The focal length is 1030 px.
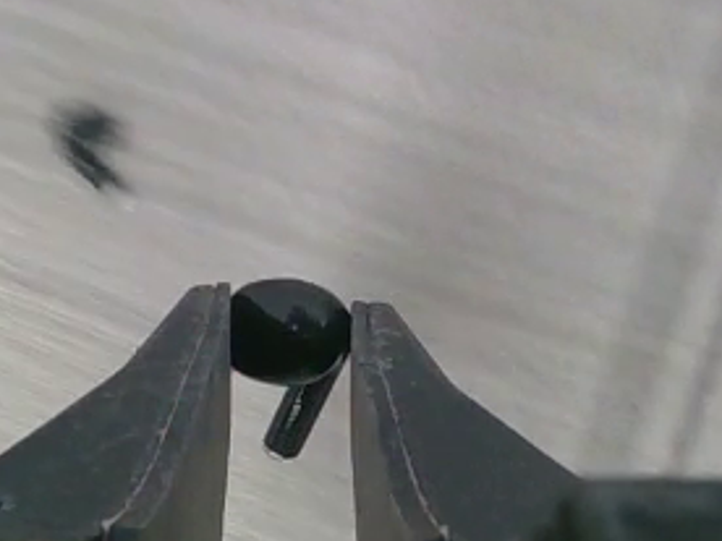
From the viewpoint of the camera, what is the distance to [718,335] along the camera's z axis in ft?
1.009

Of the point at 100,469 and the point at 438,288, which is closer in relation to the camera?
the point at 100,469

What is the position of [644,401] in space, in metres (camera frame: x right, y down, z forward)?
(0.083, 0.038, 0.307)

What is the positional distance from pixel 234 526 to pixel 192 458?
21.3 cm

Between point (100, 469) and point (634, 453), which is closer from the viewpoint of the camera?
point (100, 469)

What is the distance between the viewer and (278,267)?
31.6 centimetres

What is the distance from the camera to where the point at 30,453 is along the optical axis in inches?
3.47

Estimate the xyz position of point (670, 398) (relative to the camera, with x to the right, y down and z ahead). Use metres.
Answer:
(0.090, 0.037, 0.306)

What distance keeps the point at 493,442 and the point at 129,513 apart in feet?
0.112

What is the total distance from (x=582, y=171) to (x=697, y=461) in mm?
91

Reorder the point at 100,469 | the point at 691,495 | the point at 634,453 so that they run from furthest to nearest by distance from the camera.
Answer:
the point at 634,453, the point at 100,469, the point at 691,495

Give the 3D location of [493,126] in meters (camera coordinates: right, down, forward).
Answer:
(0.040, -0.045, 0.317)

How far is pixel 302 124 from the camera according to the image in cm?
32.0

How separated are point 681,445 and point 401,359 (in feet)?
0.690

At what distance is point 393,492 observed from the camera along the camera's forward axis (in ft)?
0.286

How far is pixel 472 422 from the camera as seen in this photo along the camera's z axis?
99 millimetres

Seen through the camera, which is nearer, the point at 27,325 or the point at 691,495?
the point at 691,495

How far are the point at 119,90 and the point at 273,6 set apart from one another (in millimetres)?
57

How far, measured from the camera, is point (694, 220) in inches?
12.26

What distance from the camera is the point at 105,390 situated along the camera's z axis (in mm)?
105

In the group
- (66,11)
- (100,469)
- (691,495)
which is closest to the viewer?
(691,495)

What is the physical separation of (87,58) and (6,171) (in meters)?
0.045

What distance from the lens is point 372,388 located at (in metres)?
0.110
